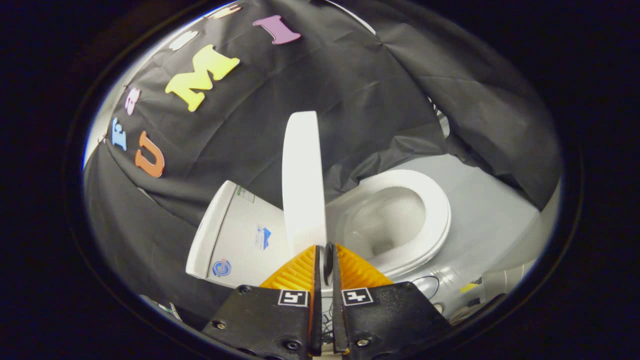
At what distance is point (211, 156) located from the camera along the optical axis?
671 millimetres

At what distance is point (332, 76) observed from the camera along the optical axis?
1.938 ft

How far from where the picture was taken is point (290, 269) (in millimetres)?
93

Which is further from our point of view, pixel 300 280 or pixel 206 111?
pixel 206 111

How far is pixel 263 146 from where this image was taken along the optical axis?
0.73 m

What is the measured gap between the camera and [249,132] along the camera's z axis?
67.0 centimetres

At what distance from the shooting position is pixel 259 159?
30.24 inches

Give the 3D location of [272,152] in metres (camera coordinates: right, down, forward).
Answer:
(-0.259, -0.170, 0.765)

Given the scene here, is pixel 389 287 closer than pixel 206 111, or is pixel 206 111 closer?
pixel 389 287

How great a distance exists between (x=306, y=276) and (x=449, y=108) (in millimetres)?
758

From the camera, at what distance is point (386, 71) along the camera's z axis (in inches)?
20.76

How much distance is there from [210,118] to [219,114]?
5.2 centimetres

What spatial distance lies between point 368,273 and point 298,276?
45 millimetres

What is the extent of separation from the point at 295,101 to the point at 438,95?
0.63 meters

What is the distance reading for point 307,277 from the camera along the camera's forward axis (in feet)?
0.28

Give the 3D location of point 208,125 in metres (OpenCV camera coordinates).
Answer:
(-0.558, -0.310, 0.577)

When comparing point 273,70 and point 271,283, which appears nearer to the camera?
point 271,283

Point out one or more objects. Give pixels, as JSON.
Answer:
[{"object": "tank", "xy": [240, 235]}, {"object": "pale grey floor", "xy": [492, 200]}, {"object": "white seat ring", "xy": [434, 212]}, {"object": "white toilet lid", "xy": [302, 185]}, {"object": "bowl", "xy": [390, 225]}]
